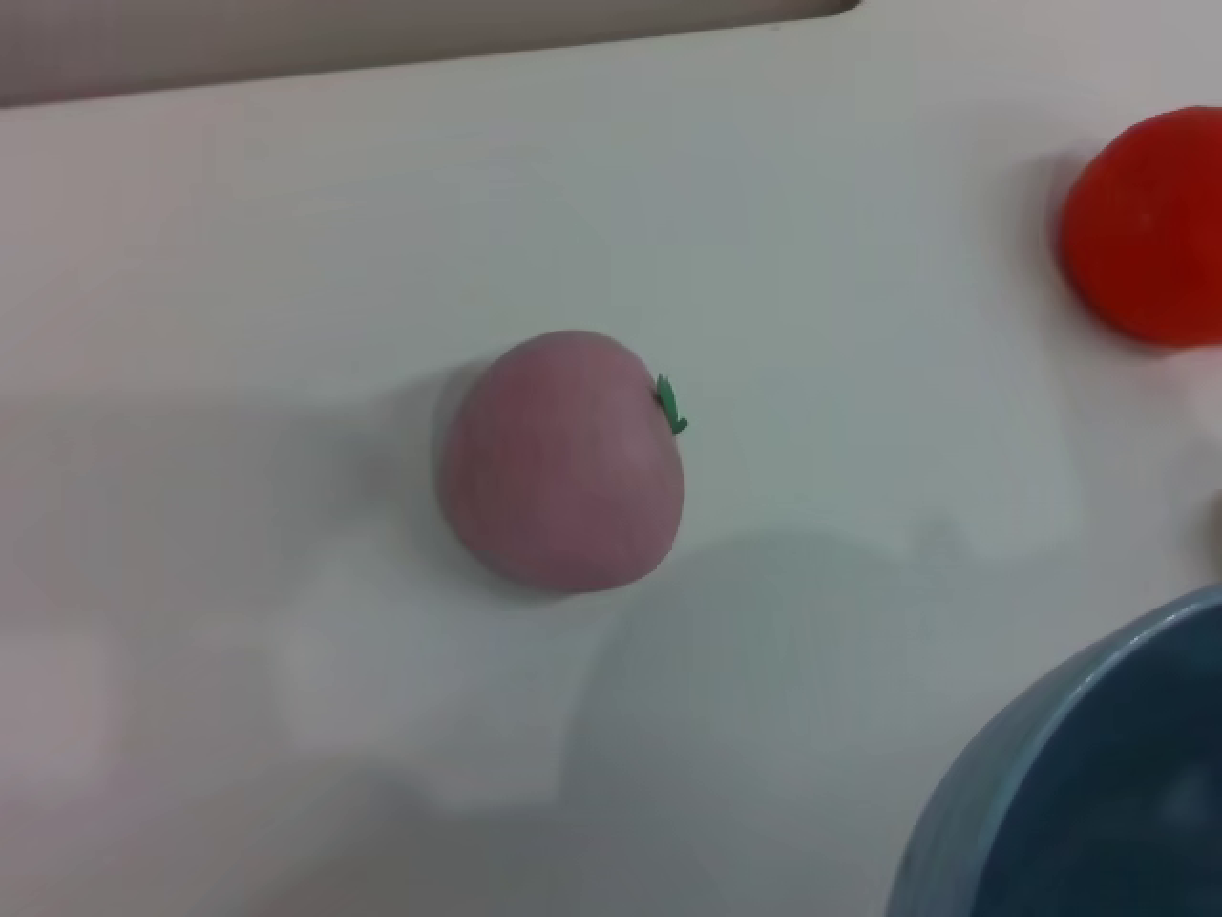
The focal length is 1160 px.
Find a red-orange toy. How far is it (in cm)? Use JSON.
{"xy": [1150, 226], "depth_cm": 38.0}
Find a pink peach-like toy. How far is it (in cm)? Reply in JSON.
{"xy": [562, 459], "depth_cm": 25.5}
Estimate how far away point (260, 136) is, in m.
0.319
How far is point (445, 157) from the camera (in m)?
0.338
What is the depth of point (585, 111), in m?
0.364
